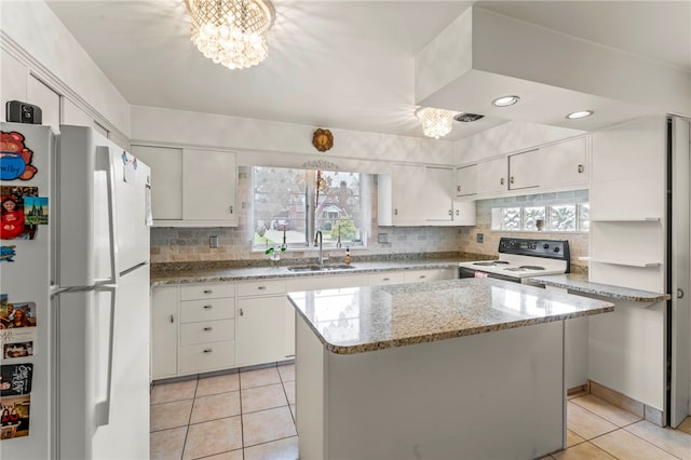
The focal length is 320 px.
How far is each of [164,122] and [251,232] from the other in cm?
131

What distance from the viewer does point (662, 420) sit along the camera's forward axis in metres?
2.13

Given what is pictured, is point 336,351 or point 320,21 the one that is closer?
point 336,351

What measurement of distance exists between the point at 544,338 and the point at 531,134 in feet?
6.82

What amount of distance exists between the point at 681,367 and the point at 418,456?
2.04m

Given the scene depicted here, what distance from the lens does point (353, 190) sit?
4.01 metres

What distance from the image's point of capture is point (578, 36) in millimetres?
1753

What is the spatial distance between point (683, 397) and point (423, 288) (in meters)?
1.95

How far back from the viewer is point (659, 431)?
6.86 ft

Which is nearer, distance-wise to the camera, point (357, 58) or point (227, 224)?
point (357, 58)

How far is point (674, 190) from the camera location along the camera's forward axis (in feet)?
6.99

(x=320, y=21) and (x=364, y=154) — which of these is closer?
(x=320, y=21)

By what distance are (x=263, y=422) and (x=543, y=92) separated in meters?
2.69

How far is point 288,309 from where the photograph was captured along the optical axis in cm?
306

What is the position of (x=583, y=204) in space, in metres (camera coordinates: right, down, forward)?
(2.19, -0.23, 2.97)

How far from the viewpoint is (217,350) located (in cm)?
287

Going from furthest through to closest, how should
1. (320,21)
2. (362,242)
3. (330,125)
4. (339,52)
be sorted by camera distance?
(362,242) → (330,125) → (339,52) → (320,21)

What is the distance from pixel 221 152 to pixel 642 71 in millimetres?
3243

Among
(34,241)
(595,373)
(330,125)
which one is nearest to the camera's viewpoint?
(34,241)

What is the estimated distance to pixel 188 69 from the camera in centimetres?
217

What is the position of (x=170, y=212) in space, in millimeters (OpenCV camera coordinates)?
(-1617, -164, 2973)

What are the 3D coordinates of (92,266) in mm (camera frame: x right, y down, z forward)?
(-816, 117, 1039)

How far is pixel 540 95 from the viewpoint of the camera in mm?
1817
